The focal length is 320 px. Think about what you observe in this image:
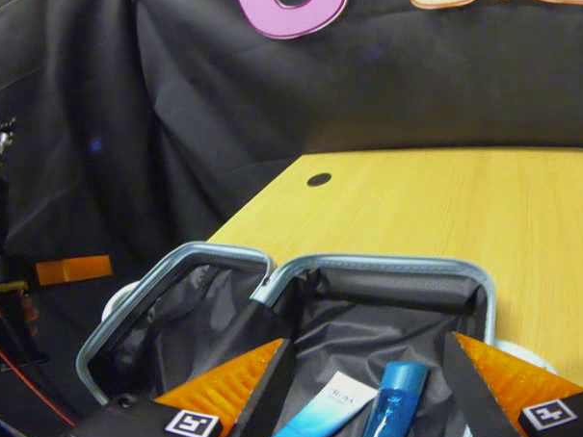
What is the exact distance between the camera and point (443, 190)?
0.49 meters

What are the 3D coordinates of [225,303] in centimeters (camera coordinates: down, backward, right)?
(13.1, -40.8, -9.6)

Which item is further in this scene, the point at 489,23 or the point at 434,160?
the point at 434,160

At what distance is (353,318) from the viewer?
326 mm

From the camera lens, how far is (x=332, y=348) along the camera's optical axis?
0.995ft

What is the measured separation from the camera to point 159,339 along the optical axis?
0.38 meters

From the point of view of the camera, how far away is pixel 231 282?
1.427 ft

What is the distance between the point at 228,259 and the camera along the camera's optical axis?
453 millimetres

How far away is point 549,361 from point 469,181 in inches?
15.23

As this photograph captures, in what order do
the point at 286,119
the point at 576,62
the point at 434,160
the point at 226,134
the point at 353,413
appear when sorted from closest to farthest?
the point at 353,413 < the point at 576,62 < the point at 434,160 < the point at 286,119 < the point at 226,134

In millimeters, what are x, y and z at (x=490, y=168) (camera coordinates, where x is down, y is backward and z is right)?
(-108, -486, 370)

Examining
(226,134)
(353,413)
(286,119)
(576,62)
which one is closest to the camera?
(353,413)

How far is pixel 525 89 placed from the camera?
0.39 meters

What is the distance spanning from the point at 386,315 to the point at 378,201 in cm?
27.9

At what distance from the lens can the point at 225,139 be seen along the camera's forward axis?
0.83 metres

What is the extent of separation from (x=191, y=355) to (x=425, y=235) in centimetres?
37.8

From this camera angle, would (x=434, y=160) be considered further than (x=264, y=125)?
No

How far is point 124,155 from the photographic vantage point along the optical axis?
2.504 ft

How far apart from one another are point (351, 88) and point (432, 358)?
0.56 metres

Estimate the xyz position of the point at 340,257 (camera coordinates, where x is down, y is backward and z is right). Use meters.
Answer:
(0.049, -0.333, 0.053)

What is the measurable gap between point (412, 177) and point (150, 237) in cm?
74.0

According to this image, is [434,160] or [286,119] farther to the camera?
[286,119]

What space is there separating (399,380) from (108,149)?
87.0 cm
